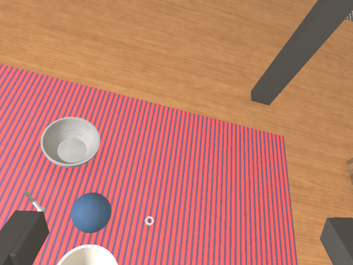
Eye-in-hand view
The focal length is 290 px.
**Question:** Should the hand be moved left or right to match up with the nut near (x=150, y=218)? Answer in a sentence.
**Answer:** Relative to the end effector, the nut near (x=150, y=218) falls on the left.

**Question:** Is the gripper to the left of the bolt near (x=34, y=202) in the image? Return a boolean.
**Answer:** False

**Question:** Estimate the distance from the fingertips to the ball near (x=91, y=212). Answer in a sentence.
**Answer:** The separation between the fingertips and the ball near (x=91, y=212) measures 31.6 centimetres.

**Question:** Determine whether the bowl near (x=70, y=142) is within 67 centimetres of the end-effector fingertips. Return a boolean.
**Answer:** True

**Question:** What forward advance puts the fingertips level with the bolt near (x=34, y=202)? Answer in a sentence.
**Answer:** The gripper's remaining advance to be level with the bolt near (x=34, y=202) is 23.9 centimetres.

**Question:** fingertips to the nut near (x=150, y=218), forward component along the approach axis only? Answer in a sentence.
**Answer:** In the pointing direction, the distance still to close between the jaws and the nut near (x=150, y=218) is 25.9 centimetres.

